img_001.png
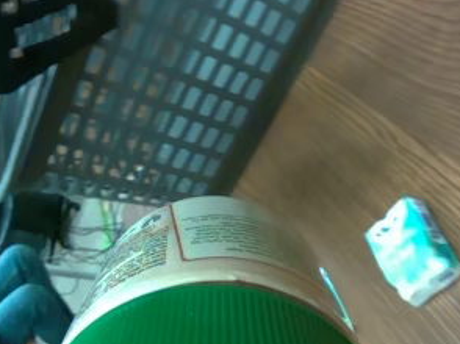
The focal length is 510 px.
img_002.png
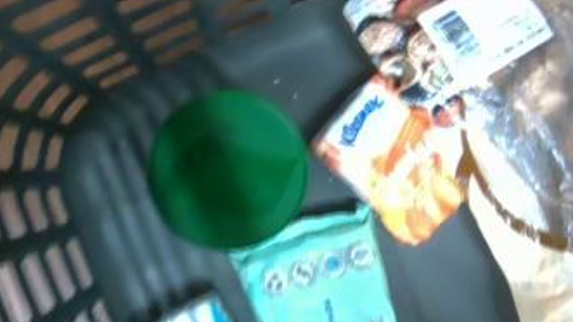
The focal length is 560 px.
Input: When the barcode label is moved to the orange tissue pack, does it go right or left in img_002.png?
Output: Left.
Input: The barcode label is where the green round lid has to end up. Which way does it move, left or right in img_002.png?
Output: Right.
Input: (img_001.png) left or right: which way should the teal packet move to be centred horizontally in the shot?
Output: Left.
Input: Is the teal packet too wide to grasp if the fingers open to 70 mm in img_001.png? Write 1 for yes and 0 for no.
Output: 0
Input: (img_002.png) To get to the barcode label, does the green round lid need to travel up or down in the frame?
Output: Up.
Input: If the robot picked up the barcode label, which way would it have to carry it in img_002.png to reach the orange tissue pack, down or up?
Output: Down.
